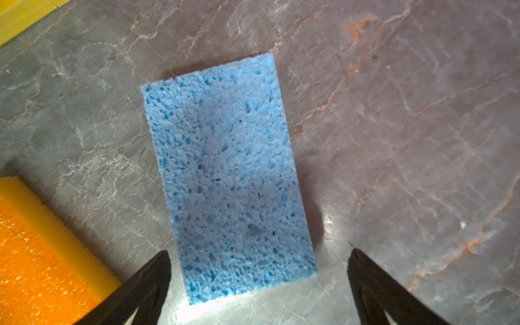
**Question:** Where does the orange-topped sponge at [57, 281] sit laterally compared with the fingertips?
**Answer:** Approximately 113 millimeters to the left.

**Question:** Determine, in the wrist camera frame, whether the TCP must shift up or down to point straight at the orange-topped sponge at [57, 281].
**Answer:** Down.

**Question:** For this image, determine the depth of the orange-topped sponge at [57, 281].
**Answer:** I'd estimate 103 millimeters.

